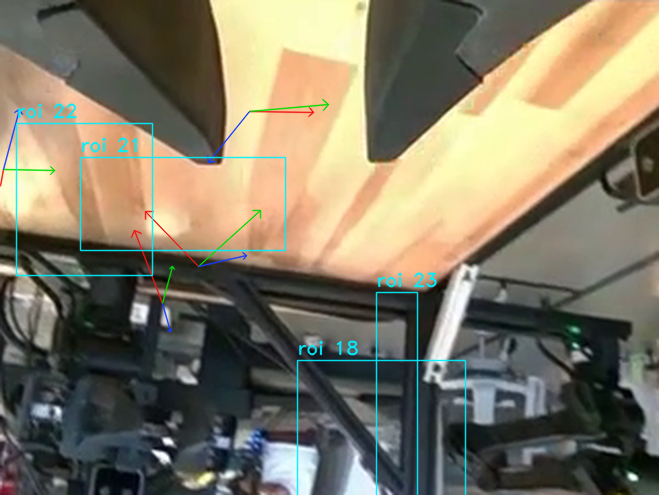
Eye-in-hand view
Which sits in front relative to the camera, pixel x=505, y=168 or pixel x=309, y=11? Pixel x=309, y=11.
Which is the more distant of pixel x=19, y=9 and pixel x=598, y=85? Pixel x=598, y=85.
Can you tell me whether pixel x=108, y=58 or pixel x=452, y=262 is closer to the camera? Pixel x=108, y=58.
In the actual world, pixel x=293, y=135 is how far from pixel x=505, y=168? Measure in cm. 16.2 cm.
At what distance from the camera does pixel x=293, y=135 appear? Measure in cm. 48.4 cm.
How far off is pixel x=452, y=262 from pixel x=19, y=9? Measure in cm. 67.1 cm.
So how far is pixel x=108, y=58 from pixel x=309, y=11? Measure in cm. 30.6 cm.
